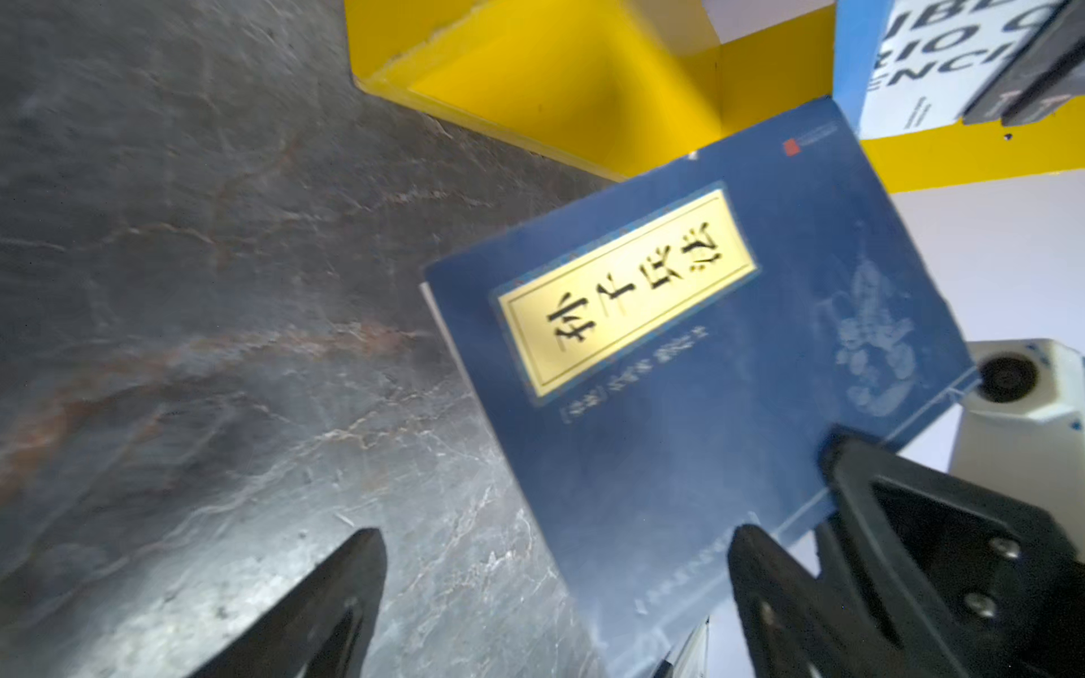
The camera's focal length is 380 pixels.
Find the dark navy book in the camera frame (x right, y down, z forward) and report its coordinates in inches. (2.2, -0.2, 5.2)
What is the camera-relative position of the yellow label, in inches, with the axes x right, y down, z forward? (0.5, -0.3, 4.7)
